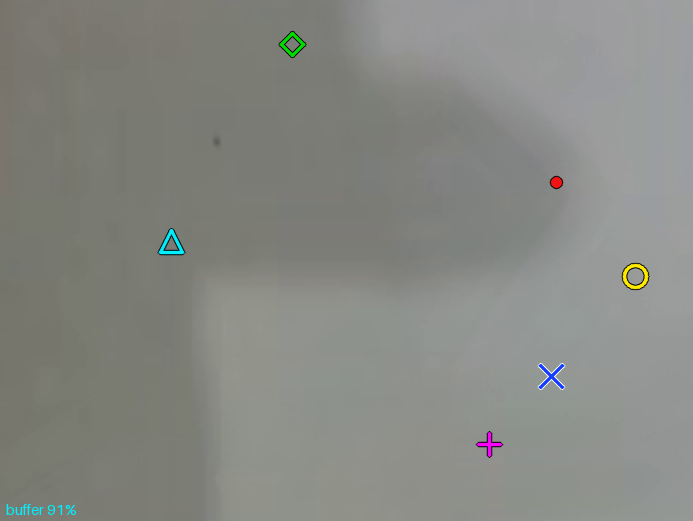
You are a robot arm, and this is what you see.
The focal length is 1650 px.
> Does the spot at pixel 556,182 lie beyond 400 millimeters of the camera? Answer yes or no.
no
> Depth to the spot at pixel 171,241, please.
The spot at pixel 171,241 sits about 296 millimeters away.
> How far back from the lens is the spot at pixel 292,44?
The camera is 293 millimeters from the spot at pixel 292,44.
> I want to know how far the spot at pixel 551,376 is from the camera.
303 millimeters or so.
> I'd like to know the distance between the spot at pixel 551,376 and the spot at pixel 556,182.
Roughly 35 millimeters.
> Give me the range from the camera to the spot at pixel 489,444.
About 304 millimeters.
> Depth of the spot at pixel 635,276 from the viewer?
It's roughly 302 millimeters from the lens.
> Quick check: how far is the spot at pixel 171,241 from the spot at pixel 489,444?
About 69 millimeters.
